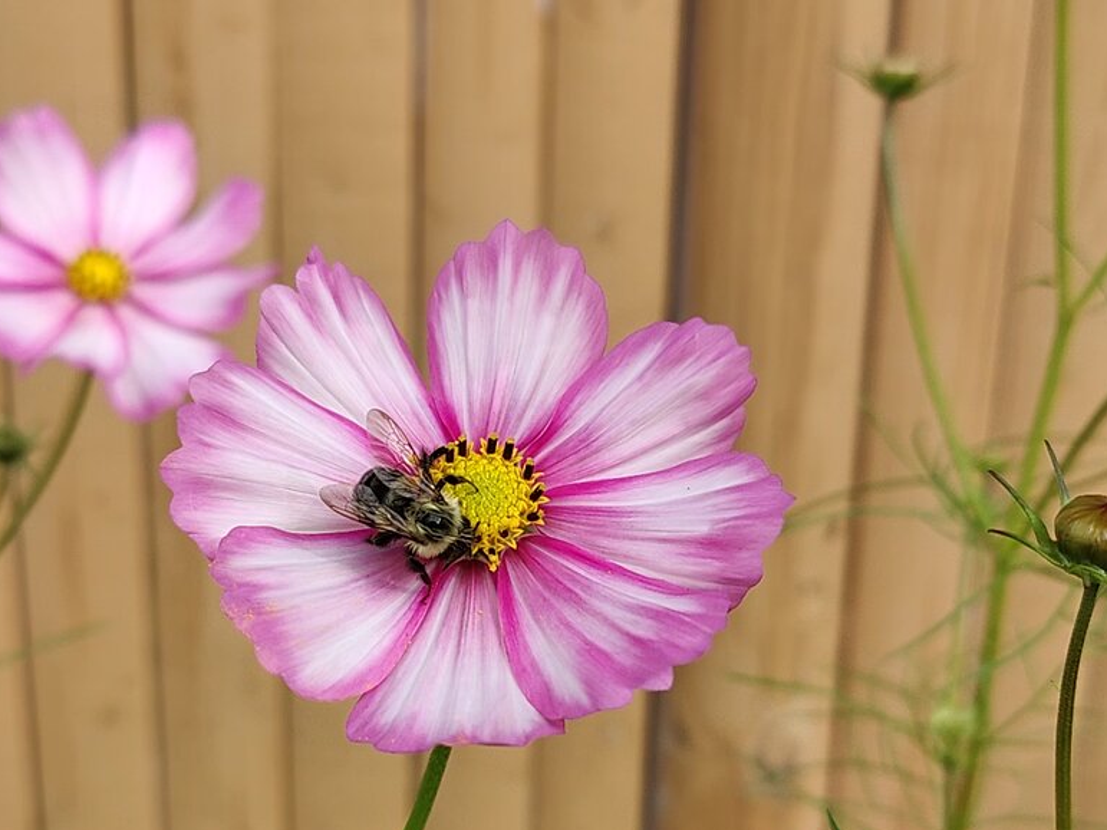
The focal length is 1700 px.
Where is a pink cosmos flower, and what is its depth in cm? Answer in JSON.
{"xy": [520, 477], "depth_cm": 20.0}
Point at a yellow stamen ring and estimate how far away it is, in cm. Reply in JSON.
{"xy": [491, 491], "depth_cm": 19.7}
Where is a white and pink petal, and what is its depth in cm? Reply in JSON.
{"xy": [679, 521], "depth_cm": 18.3}
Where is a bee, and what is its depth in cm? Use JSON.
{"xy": [405, 501], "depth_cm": 18.9}
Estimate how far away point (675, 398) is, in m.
0.187
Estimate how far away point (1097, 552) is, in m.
0.151
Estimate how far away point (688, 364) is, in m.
0.185
